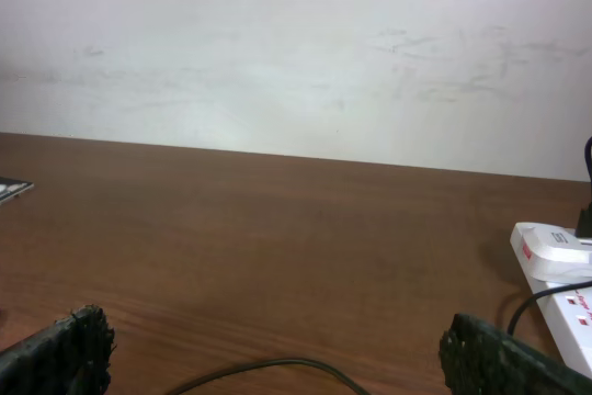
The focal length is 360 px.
Figure out the distance from the fingertips to the white adapter located at <589, 313>.
[A] 0.32 metres [B] 0.19 metres
Answer: A
